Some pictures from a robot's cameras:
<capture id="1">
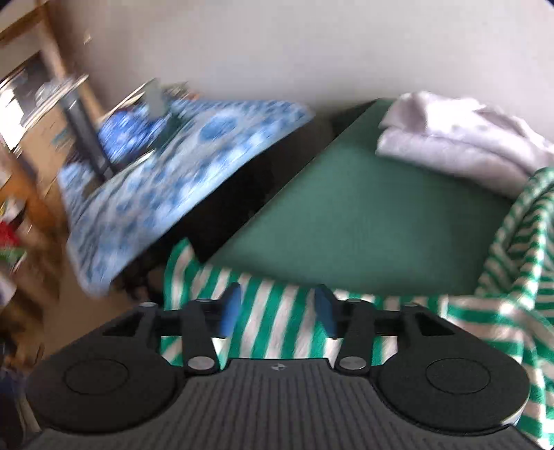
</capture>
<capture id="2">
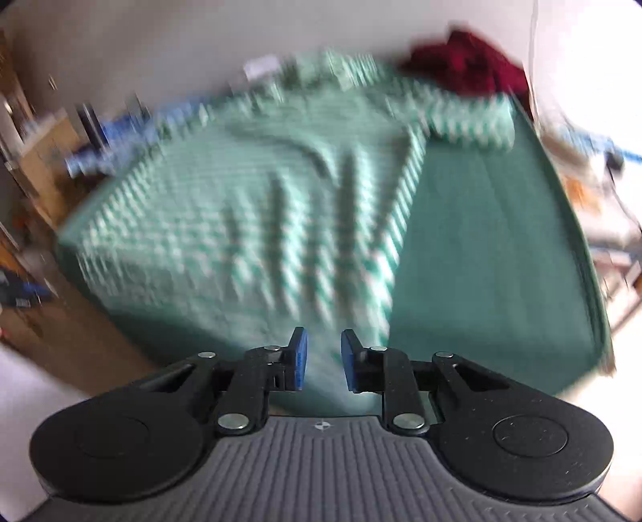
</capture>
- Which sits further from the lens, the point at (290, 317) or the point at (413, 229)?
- the point at (413, 229)
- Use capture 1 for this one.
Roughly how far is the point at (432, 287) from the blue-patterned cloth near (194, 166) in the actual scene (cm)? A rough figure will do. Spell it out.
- thirty-seven centimetres
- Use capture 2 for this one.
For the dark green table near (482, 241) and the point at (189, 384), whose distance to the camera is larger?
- the dark green table near (482, 241)
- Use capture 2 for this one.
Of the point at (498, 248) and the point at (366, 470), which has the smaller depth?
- the point at (366, 470)
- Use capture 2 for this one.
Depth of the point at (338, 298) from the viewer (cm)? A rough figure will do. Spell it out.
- twenty-one centimetres
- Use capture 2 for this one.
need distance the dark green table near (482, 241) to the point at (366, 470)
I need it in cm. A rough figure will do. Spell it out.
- twenty-two centimetres
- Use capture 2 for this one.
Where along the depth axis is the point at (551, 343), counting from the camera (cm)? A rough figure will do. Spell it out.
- fifteen centimetres
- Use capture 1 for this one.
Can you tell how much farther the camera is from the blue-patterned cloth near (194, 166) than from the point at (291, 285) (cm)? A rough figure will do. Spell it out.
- twenty-one centimetres
